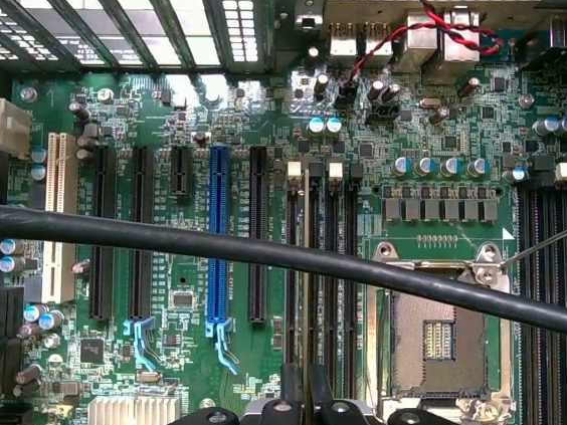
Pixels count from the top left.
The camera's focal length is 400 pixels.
### What's the z-distance of the surface at (432,356) from the camera?
I'd estimate 207 millimeters.

### Compute the depth of the surface at (130,340) in camera coordinates.
It's 204 millimeters away.

### What's the z-distance of the surface at (75,315) from the camera?
204 millimeters.

### Depth-wise, the surface at (60,298) or the surface at (398,80): which comes first?
Closer: the surface at (60,298)

